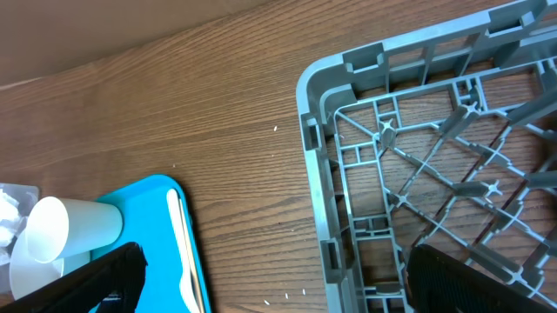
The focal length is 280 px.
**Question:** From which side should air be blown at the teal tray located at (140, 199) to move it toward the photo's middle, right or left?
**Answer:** left

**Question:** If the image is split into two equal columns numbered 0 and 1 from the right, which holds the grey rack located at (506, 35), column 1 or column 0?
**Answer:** column 0

